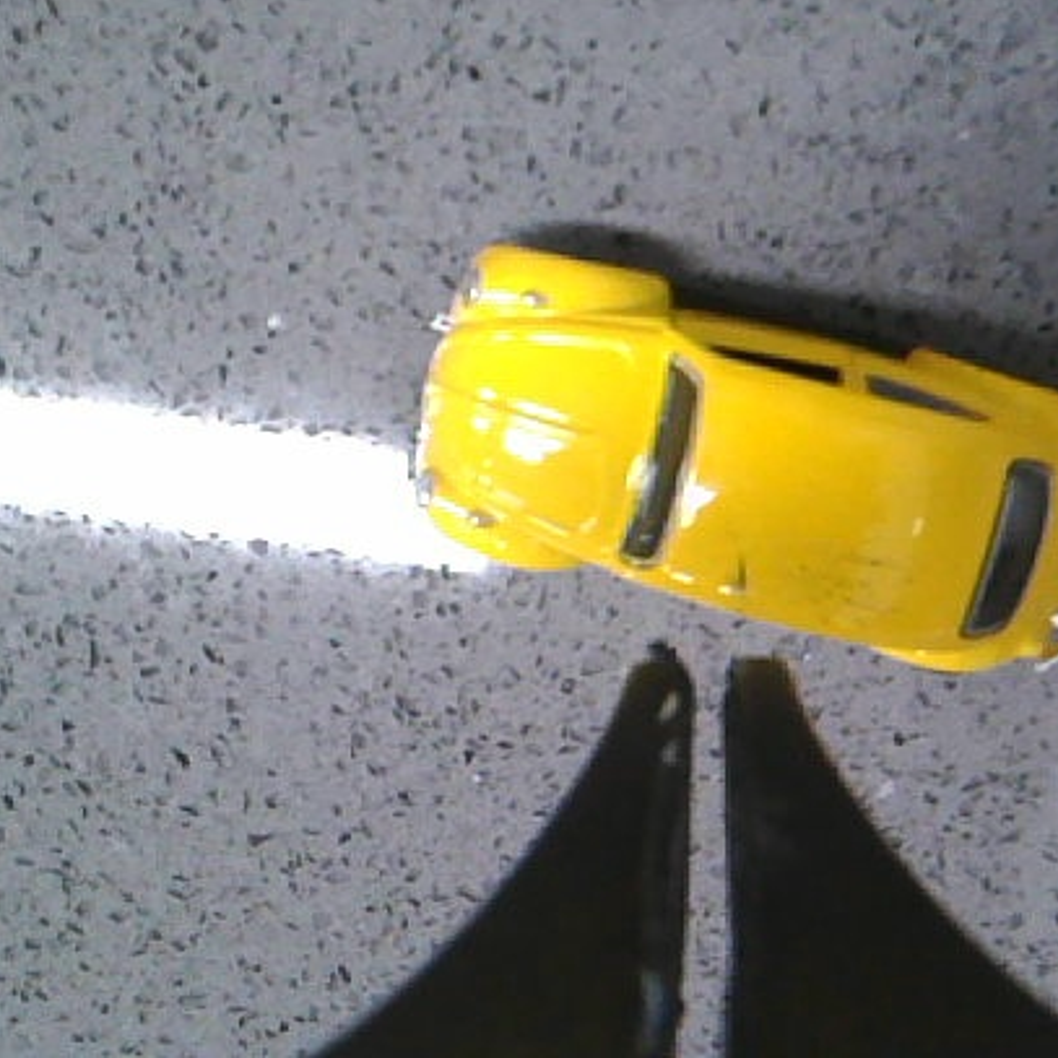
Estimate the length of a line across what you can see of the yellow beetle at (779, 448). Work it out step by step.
Physical span ≈ 4.2 cm
Endpoints: (740, 612), (807, 337)
Span in pixels = √((807 - 740)² + (612 - 337)²) = 283 px
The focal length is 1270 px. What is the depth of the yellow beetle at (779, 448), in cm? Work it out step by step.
Distance = focal length · physical span / span in pixels = 1270 · 4.2 / 283 = 18.8 cm
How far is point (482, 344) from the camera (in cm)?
18.2
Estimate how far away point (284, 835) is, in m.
0.213
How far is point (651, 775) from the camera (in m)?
0.092
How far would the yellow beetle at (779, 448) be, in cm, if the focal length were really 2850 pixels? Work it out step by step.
Distance = focal length · physical span / span in pixels = 2850 · 4.2 / 283 = 42.3 cm
